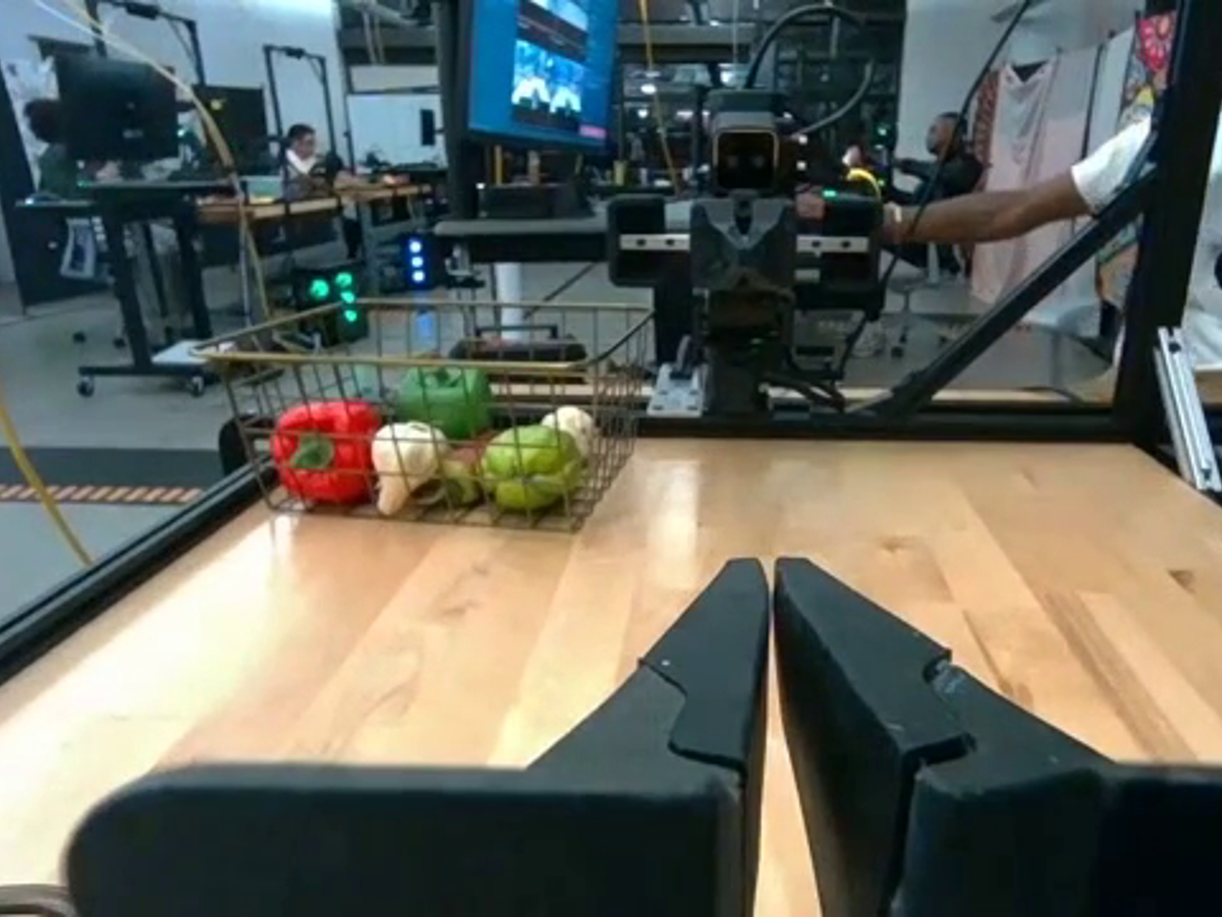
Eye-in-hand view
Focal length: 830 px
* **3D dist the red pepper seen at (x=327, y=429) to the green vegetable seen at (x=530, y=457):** 15.2 centimetres
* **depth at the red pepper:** 59.2 centimetres
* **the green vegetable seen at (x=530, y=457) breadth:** 6.9 centimetres
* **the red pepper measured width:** 6.8 centimetres
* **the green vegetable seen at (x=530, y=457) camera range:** 57.9 centimetres
